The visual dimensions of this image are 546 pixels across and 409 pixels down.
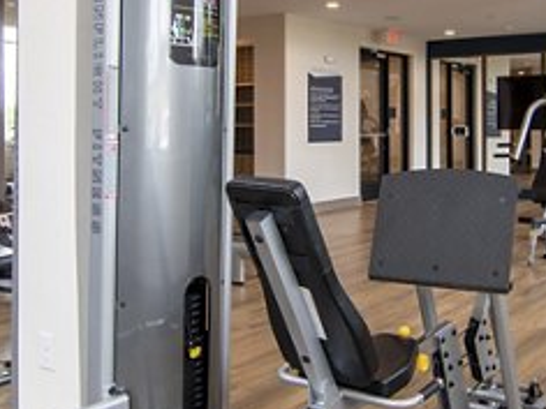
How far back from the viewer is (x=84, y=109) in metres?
2.27

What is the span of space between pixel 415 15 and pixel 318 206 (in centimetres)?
277

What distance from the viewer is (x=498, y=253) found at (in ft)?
7.28

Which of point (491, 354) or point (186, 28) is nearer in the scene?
point (186, 28)

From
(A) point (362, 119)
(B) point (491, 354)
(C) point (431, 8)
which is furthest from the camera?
(A) point (362, 119)

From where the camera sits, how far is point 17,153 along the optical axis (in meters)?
2.48

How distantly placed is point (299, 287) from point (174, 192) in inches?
18.0

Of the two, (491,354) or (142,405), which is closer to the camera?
(142,405)

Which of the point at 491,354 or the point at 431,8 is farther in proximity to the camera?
the point at 431,8

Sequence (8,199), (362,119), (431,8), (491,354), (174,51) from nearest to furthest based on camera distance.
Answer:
(174,51) → (491,354) → (8,199) → (431,8) → (362,119)

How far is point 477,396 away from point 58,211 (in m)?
1.67

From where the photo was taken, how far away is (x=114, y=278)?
213 cm

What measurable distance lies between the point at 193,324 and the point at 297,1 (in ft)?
20.8

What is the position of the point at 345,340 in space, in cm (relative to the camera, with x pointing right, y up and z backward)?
(21, -38, -208)

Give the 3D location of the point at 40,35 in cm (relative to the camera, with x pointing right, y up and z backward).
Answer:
(-72, 54, -237)

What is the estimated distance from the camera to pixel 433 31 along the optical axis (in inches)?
410

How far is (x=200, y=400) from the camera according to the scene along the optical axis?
91.4 inches

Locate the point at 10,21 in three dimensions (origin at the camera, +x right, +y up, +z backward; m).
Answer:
(-2.13, 1.53, -6.24)

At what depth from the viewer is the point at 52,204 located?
7.78 ft

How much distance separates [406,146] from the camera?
1121cm

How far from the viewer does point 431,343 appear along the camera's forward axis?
2.38m

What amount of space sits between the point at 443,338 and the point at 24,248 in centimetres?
138

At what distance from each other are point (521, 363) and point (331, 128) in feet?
21.1
